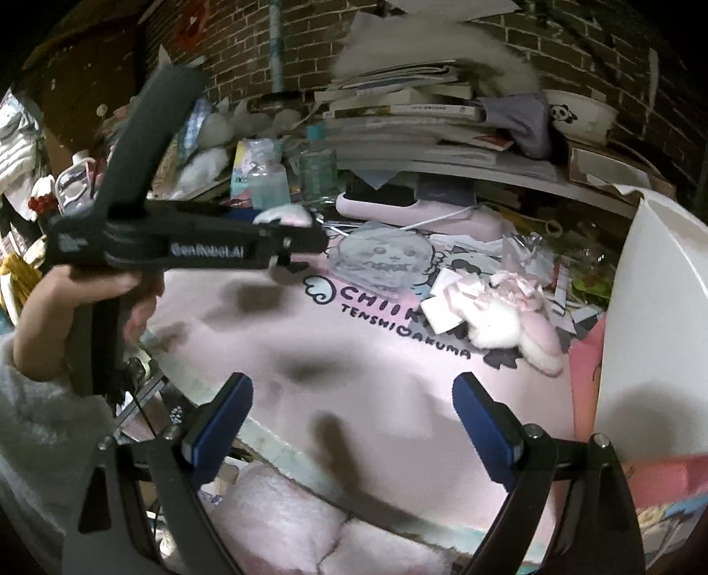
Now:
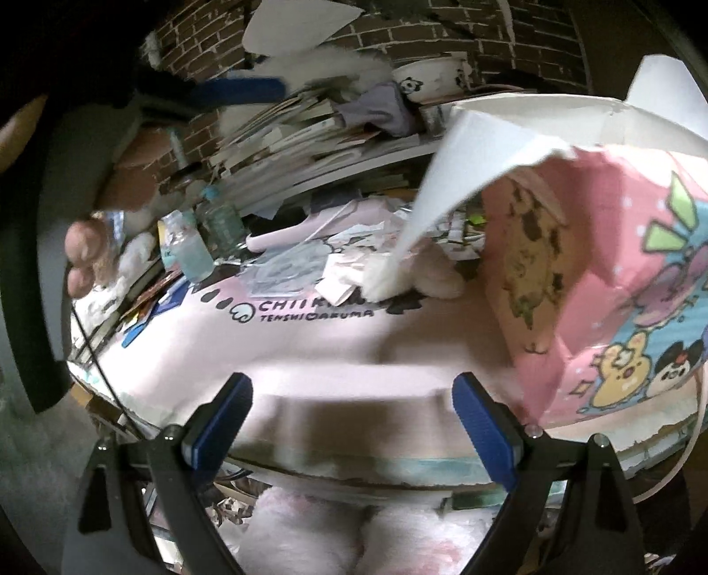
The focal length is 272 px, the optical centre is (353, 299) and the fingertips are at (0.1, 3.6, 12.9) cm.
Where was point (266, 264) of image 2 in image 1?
[355, 236]
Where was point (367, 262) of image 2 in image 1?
[489, 304]
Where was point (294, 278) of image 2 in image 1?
[387, 270]
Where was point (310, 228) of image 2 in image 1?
[415, 216]
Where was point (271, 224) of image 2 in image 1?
[370, 192]
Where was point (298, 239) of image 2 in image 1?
[398, 223]
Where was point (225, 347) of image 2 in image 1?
[292, 327]
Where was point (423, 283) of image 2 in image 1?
[530, 346]
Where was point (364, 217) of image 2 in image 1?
[476, 231]
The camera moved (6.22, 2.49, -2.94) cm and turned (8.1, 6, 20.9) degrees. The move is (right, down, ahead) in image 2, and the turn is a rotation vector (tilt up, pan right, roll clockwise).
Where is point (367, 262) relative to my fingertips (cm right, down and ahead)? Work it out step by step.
Same point in image 1: (489, 304)
Lens distortion: too large to triangulate
Depth by eye ≈ 20.4 cm
Right of the camera = (x − centre x) × depth ÷ focal length = (367 − 353) × 20.4 ÷ 272 = 1.0 cm
Down from the camera = (y − centre y) × depth ÷ focal length = (262 − 299) × 20.4 ÷ 272 = -2.8 cm
Offset = (right, down, depth) − fingertips = (1.0, -2.8, 20.4) − (0.1, 3.6, 12.9) = (0.9, -6.4, 7.5) cm
Would the fingertips close on that exact spot? no
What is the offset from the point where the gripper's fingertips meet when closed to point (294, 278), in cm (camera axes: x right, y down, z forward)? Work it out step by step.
Same point in image 1: (387, 270)
Lens distortion: small
Without the rotation = (387, 270) rotated by (-8.1, -6, -20.9) degrees = (353, 303)
Shift in x = 353 − 294 = 59 px
Pixels from centre = 353 − 353 = 0 px
Depth = (focal length × move right − pixels from centre × move ahead) ÷ shift = (272 × 6.22 − 0 × (-2.94)) ÷ 59 = (1691.84 − 0) ÷ 59 = 1691.84 ÷ 59 = 28.7 cm
Right of the camera = (x − centre x) × depth ÷ focal length = (294 − 353) × 28.7 ÷ 272 = -6.2 cm
Down from the camera = (y − centre y) × depth ÷ focal length = (278 − 299) × 28.7 ÷ 272 = -2.2 cm
Offset = (right, down, depth) − fingertips = (-6.2, -2.2, 28.7) − (0.1, 3.6, 12.9) = (-6.3, -5.8, 15.8) cm
Would the fingertips close on that exact spot? no
